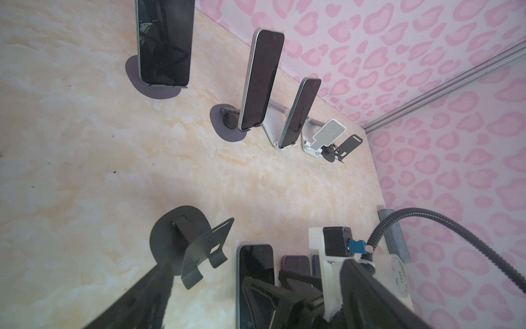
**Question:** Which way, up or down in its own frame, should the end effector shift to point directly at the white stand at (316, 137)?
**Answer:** down

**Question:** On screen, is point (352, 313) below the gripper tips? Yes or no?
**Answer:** yes

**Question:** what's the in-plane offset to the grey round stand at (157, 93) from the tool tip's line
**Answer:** 16.9 cm to the left, 4.7 cm up

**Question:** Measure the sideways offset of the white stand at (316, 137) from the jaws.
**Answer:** 15.9 cm to the right

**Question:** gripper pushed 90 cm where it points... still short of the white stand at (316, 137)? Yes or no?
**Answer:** no

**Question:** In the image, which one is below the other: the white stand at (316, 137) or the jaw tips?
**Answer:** the jaw tips

